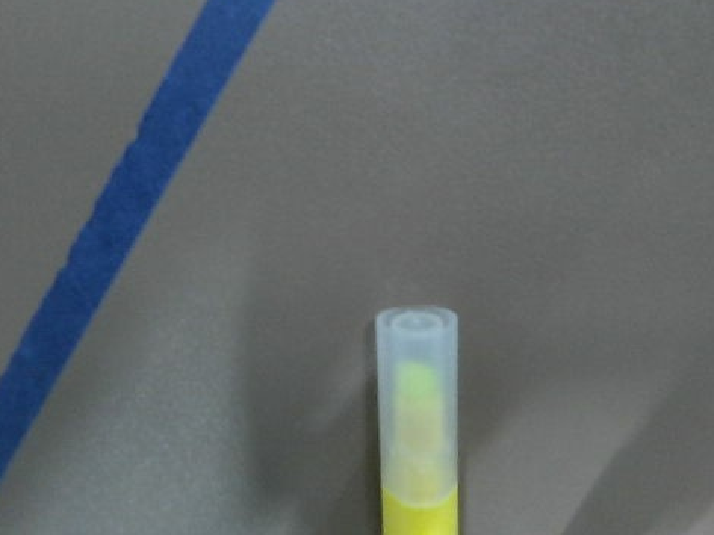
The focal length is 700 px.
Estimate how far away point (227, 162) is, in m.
0.13
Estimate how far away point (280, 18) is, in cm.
12.5
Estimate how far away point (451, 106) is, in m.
0.13
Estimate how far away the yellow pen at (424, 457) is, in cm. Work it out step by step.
True size ~ 1.5 cm
Edges: (381, 458), (456, 457)
Apparent size = sqrt((456 - 381)**2 + (458 - 457)**2) = 75 px
Distance = focal length * true size / apparent size = 700 * 1.5 / 75 = 14.0 cm
